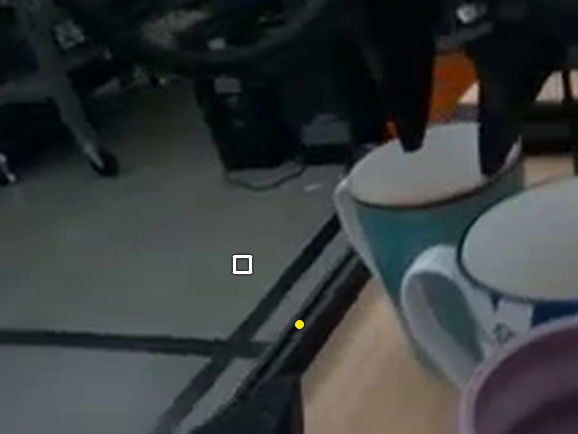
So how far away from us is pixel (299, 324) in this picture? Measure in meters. 0.56
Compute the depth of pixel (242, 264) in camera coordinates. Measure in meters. 2.55
